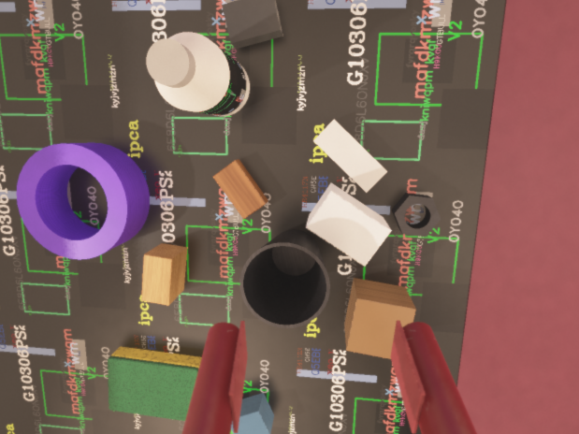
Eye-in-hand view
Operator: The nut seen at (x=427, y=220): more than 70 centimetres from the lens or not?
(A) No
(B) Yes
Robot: A
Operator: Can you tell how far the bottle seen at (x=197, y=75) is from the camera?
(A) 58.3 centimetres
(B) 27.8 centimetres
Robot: B
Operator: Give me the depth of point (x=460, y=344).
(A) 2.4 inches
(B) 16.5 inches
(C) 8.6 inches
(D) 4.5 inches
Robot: B
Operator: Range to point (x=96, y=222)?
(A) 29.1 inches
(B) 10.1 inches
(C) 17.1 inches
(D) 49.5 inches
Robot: C
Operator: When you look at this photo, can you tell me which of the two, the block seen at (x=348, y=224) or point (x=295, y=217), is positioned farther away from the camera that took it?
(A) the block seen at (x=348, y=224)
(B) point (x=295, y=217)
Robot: B
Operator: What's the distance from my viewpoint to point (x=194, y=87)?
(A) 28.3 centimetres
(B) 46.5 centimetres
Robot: A
